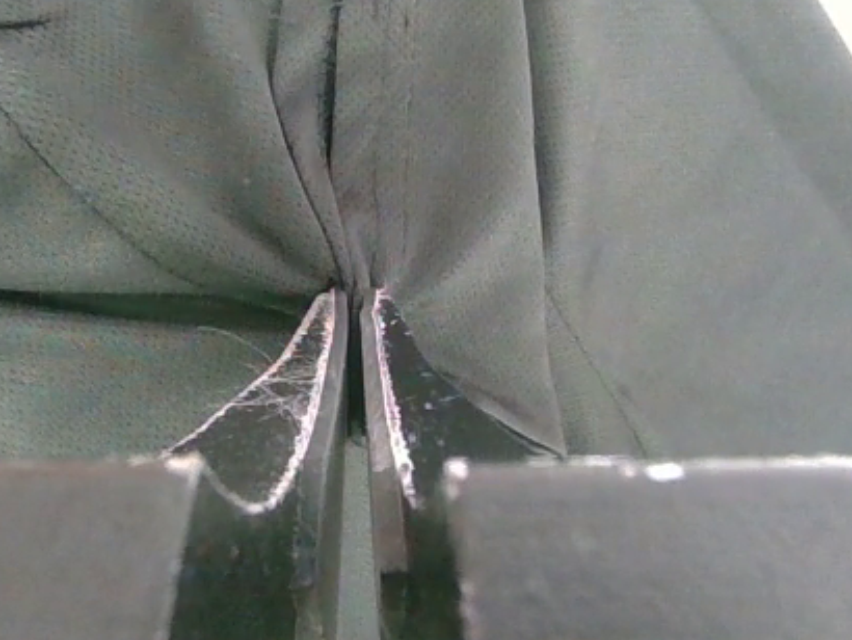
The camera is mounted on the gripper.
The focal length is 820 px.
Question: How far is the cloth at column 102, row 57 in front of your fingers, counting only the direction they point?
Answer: About 28 millimeters

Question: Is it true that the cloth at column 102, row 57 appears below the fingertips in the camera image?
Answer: No

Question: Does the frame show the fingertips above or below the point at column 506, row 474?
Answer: Above

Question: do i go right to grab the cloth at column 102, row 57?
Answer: No

